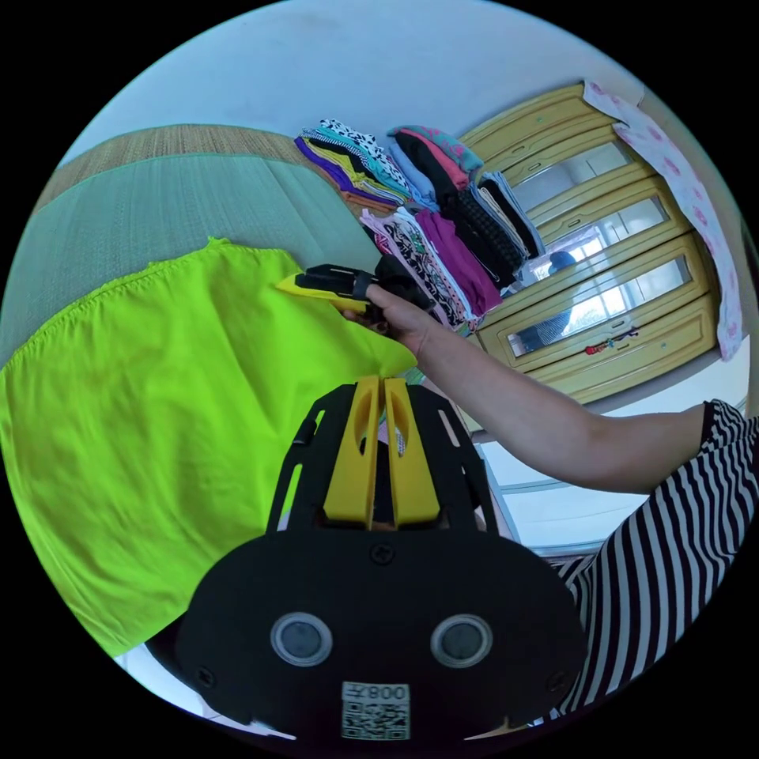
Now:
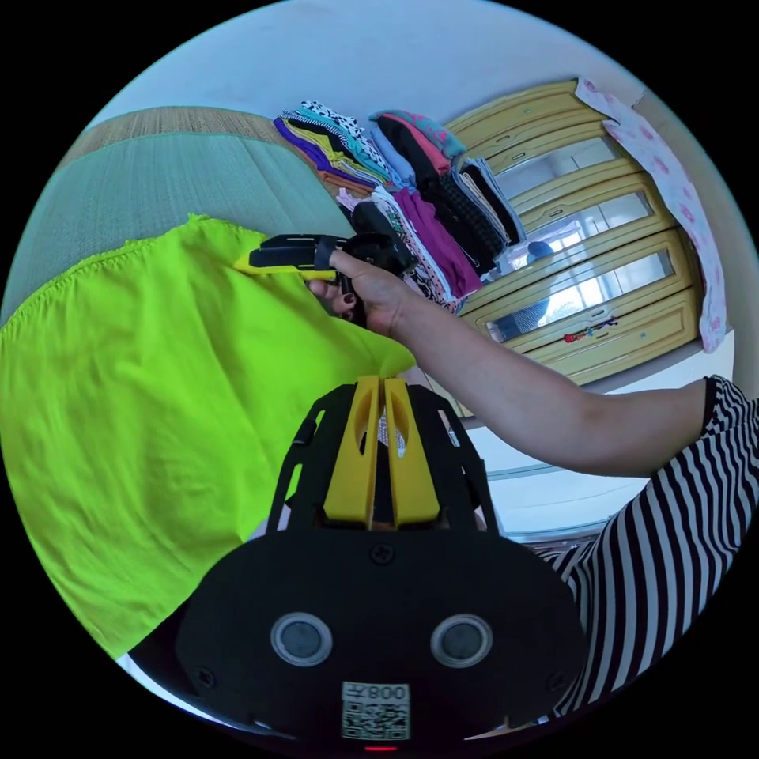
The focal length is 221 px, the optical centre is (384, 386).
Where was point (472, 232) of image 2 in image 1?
[492, 246]
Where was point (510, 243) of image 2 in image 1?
[529, 257]
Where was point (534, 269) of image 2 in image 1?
[556, 279]
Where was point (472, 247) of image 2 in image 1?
[492, 261]
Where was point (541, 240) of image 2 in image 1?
[563, 249]
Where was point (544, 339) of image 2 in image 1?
[566, 351]
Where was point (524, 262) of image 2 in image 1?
[547, 273]
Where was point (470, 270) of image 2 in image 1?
[489, 287]
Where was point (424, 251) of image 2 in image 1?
[445, 270]
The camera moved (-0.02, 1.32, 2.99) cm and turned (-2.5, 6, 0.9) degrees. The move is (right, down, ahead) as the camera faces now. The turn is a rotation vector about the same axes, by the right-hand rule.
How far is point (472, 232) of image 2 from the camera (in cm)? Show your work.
In image 1: (492, 246)
Lens distortion: too large to triangulate
Estimated depth ≈ 75.0 cm
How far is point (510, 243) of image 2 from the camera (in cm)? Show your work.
In image 1: (529, 257)
Lens distortion: too large to triangulate
Estimated depth ≈ 76.2 cm
